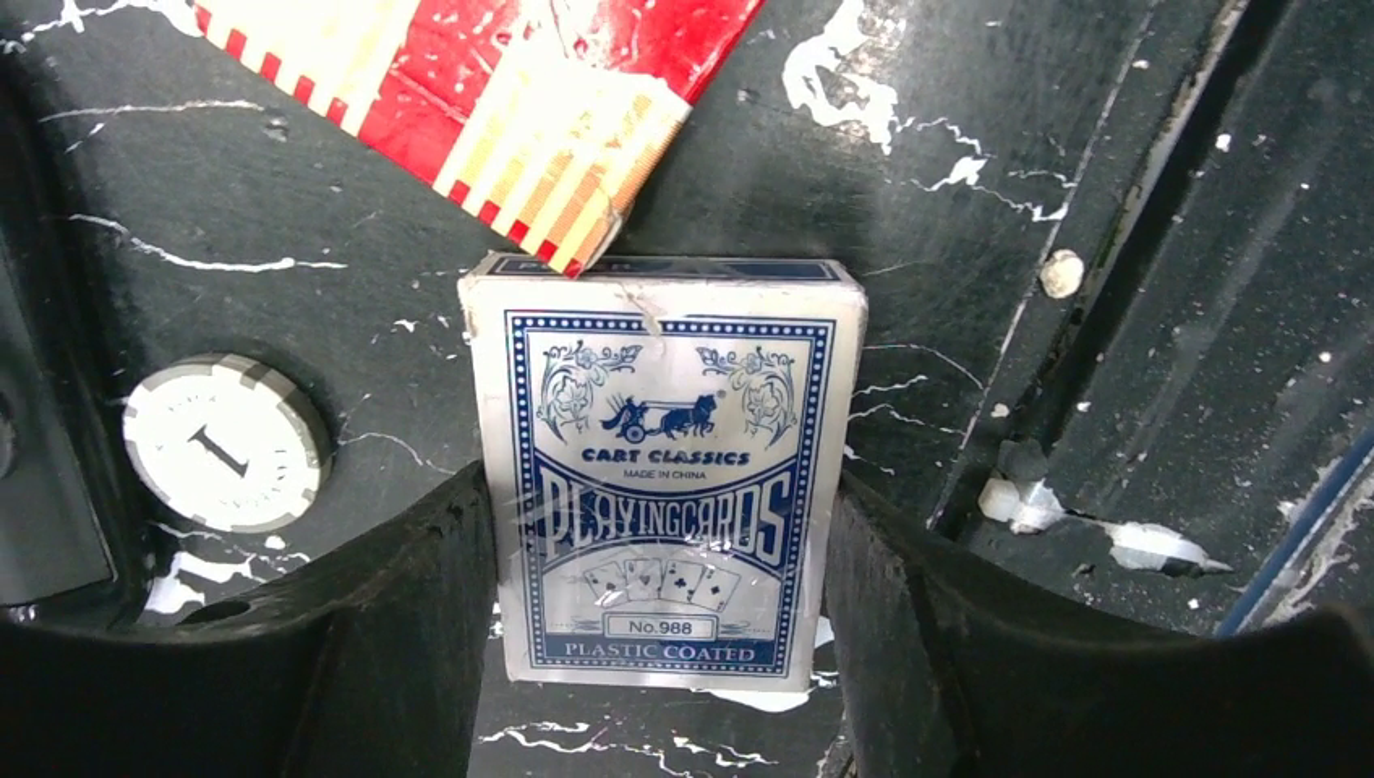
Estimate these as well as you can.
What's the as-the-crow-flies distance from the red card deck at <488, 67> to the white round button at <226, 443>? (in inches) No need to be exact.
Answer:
4
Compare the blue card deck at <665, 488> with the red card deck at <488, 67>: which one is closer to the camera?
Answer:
red card deck
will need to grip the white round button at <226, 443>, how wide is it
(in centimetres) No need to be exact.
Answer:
4
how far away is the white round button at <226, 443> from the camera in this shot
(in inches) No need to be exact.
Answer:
6
